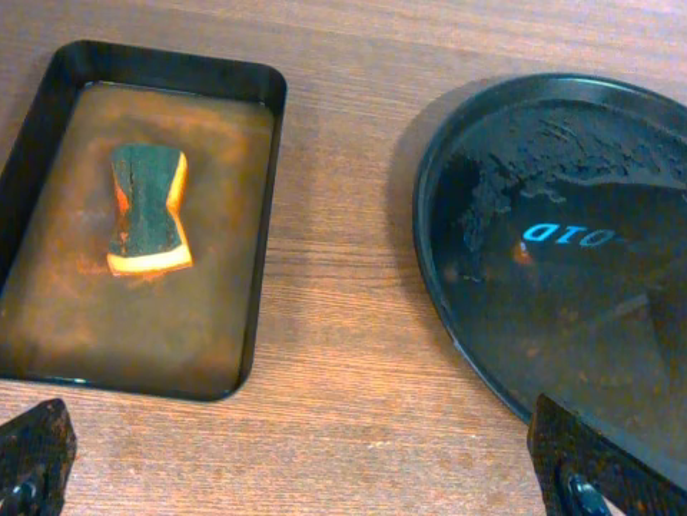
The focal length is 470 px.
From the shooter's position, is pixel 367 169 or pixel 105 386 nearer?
pixel 105 386

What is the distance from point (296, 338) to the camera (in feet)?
1.075

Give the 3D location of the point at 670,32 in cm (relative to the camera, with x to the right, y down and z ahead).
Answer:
(37.3, -25.9, 56.3)

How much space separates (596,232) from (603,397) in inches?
5.52

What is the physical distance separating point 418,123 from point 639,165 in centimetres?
21.1

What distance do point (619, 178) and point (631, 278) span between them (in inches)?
4.00

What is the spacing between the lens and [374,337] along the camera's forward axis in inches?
13.36

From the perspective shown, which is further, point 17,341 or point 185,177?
point 185,177

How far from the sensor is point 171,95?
393 millimetres

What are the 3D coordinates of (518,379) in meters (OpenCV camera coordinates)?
(0.124, 0.087, 0.343)

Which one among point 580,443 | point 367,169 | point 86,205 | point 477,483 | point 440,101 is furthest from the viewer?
point 440,101

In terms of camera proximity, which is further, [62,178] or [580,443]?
[62,178]

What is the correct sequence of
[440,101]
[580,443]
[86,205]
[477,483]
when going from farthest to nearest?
1. [440,101]
2. [86,205]
3. [477,483]
4. [580,443]

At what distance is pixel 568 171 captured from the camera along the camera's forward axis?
43.8 cm

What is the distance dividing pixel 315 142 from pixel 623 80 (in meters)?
0.347

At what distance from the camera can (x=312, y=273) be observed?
352mm

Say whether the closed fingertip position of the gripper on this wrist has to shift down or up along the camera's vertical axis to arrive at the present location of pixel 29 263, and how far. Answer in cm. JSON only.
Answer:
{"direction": "up", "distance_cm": 3.0}

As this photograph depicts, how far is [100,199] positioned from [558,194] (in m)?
0.383

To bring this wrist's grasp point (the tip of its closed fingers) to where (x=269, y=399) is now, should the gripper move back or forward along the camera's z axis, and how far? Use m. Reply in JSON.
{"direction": "forward", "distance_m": 0.212}

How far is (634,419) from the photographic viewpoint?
34.7cm

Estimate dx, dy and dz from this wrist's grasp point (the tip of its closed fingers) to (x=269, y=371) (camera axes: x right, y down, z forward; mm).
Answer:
(-42, 44, 220)

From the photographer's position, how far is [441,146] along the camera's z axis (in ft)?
1.319

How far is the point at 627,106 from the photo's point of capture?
47.7cm

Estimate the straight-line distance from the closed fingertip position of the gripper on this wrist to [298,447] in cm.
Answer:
22.2

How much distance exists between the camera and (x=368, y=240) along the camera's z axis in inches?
14.67

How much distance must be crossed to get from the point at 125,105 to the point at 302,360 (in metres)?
0.261

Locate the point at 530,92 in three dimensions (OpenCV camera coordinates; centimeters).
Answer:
(17.7, -15.8, 45.9)
